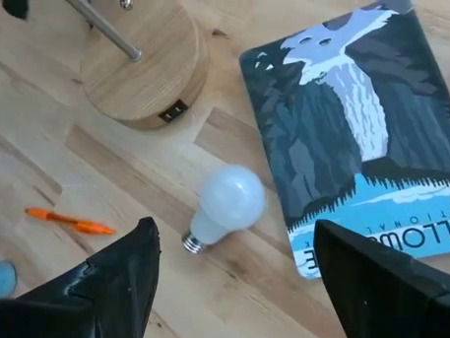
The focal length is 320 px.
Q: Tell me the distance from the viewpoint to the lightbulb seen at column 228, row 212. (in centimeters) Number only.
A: 25.7
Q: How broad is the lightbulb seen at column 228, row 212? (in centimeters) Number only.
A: 4.3
